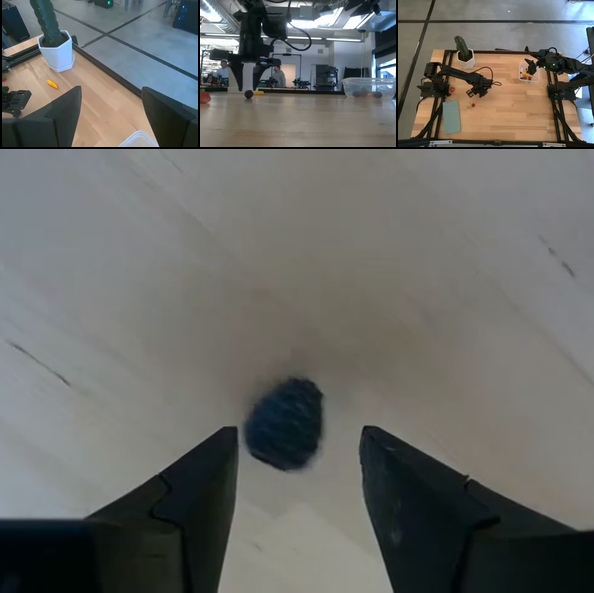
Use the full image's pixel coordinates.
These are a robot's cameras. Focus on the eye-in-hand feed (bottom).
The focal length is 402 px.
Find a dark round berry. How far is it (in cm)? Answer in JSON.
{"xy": [284, 423], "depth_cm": 12.7}
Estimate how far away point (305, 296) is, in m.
0.123
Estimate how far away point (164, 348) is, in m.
0.130
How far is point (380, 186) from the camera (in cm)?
11.2
